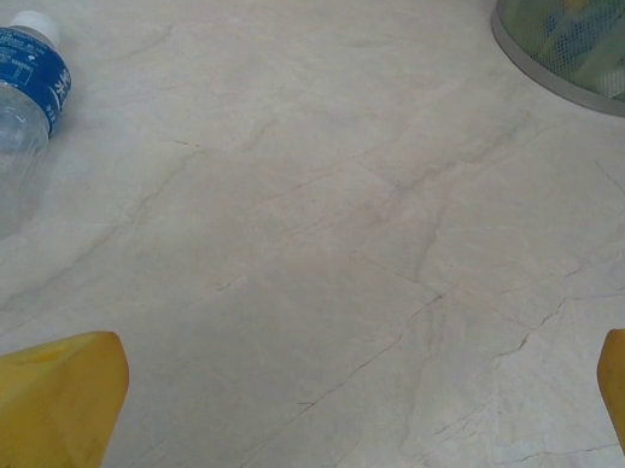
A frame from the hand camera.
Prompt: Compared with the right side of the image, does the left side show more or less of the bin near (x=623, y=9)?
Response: Less.

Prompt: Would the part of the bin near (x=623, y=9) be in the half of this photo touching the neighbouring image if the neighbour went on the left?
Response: No.

